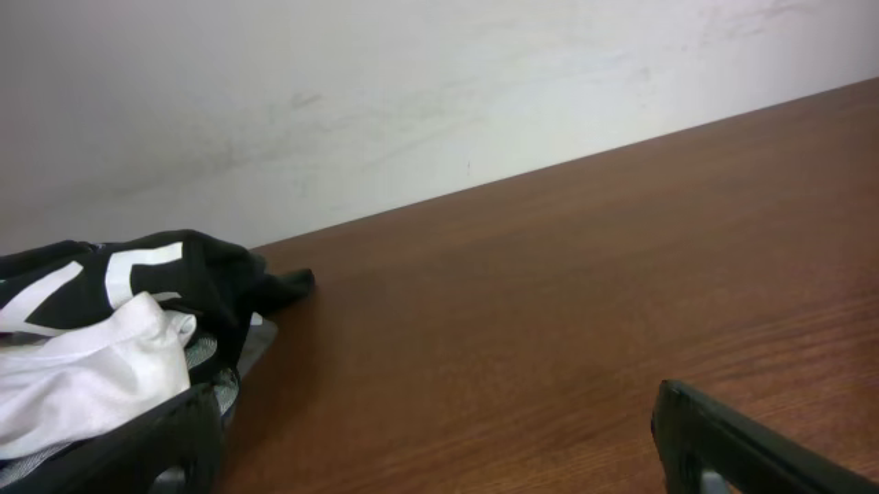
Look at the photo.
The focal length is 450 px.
distance from camera to the garment at column 87, row 379 (mm)	242
sideways offset of the garment at column 87, row 379 from fingertips (mm)	194 left
